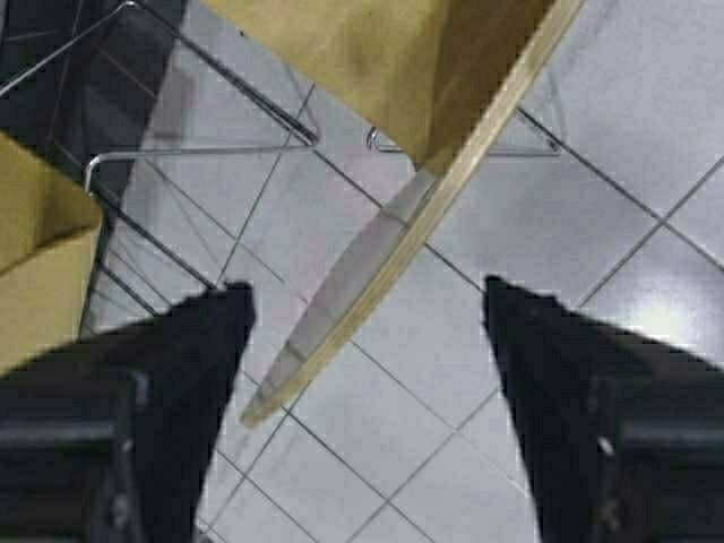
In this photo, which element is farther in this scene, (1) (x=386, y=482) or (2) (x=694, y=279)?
(1) (x=386, y=482)

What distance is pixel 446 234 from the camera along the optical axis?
1185 millimetres

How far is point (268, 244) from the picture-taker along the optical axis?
136.8cm

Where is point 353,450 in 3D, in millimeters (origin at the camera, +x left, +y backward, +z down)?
(85, -1482, 397)

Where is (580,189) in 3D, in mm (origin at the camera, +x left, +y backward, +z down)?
(-268, -1063, -95)

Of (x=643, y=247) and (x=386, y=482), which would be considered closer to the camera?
(x=643, y=247)

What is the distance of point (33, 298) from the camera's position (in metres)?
0.863

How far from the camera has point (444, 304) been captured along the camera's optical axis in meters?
1.244

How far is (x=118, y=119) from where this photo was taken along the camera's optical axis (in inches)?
56.14

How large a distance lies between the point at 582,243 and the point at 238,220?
2.110 feet

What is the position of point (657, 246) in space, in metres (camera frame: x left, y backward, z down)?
(-0.373, -1.043, -0.013)

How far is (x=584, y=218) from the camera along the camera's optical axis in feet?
3.534

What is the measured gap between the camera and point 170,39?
1.285 m

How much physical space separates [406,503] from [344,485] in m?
0.144

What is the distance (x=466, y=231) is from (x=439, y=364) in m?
0.269

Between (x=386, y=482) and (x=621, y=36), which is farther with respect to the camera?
(x=386, y=482)

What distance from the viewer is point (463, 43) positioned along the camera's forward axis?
68.1 centimetres

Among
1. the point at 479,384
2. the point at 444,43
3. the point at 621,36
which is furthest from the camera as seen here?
the point at 479,384

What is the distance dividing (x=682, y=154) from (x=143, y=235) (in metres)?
1.063

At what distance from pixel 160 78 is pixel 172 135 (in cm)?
10.5

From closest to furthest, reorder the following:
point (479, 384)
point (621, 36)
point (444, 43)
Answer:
point (444, 43)
point (621, 36)
point (479, 384)

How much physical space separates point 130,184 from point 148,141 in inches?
4.71

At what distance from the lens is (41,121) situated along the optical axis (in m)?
1.502
